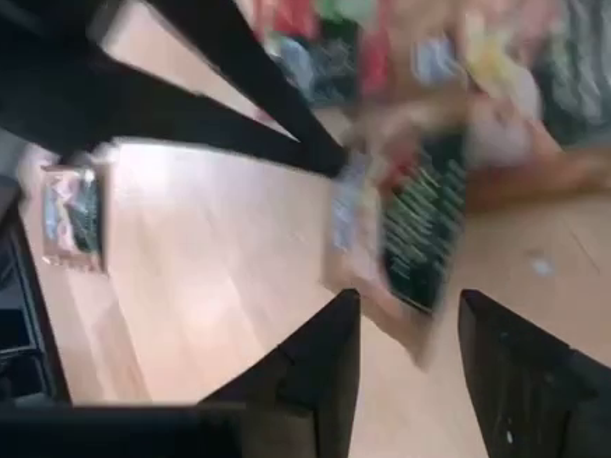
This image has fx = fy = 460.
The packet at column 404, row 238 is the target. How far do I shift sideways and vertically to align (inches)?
left: 0.1 in / up: 0.5 in
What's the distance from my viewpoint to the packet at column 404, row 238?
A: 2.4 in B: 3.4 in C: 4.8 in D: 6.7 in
C
